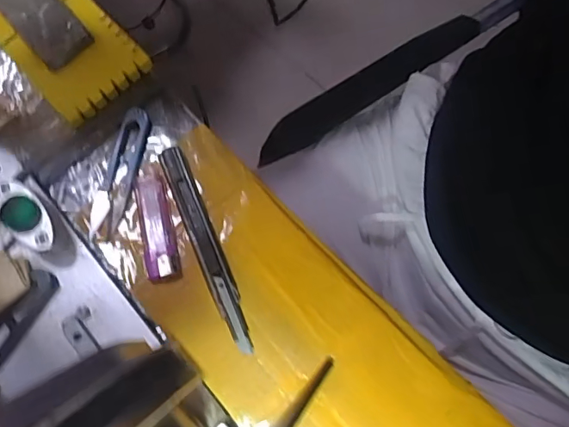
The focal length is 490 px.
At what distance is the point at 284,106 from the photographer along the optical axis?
4.636 feet

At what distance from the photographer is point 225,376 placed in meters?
0.327

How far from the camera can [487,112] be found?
568 mm

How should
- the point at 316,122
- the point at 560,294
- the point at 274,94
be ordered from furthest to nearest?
the point at 274,94, the point at 316,122, the point at 560,294

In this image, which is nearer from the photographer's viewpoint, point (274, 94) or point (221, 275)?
point (221, 275)

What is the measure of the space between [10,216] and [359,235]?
33.3 centimetres

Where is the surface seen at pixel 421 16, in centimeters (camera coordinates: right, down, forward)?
(38.8, -56.0, 141.6)

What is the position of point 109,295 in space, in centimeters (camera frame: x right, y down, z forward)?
(-12.0, 5.6, 32.6)

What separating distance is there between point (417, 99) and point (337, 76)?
3.118 feet

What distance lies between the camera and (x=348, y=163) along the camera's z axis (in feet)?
1.785

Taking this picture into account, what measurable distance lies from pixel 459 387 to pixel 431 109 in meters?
0.290

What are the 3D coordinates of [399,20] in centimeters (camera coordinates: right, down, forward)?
(32.7, -55.1, 141.5)

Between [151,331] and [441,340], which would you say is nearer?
[151,331]

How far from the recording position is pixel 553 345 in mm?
456

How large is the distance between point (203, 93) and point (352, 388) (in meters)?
1.123

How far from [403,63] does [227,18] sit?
0.842 meters

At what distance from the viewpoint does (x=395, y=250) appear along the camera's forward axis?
0.526 m

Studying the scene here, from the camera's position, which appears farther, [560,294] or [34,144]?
[560,294]

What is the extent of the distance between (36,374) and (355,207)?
33.6 cm

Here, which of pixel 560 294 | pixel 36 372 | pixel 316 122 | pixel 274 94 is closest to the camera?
pixel 36 372

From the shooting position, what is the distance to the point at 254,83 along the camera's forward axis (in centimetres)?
138.4

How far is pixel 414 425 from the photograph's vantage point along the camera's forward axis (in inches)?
12.79

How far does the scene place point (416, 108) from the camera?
0.527 meters
